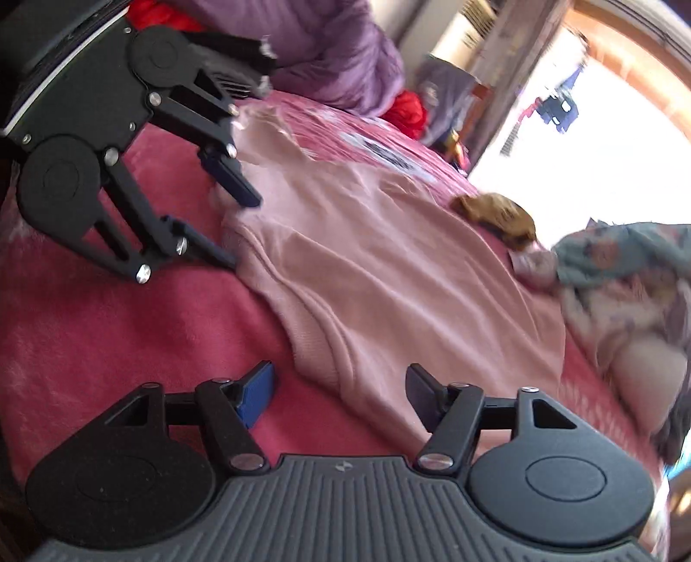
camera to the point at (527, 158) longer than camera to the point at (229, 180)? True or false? True
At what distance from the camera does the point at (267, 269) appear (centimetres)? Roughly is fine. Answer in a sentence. The distance from the camera to the point at (267, 269) is 19 cm.
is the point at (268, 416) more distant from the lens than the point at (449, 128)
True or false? False
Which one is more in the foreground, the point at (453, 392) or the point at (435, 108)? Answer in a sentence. Between the point at (453, 392) and the point at (435, 108), the one that comes first in depth is the point at (453, 392).
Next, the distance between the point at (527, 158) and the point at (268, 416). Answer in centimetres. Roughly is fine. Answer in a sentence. The real-world distance between the point at (527, 158) and the point at (268, 416) is approximately 369 cm.
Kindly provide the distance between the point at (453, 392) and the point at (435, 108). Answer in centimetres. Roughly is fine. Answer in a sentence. Between the point at (453, 392) and the point at (435, 108), the distance is 158 cm.
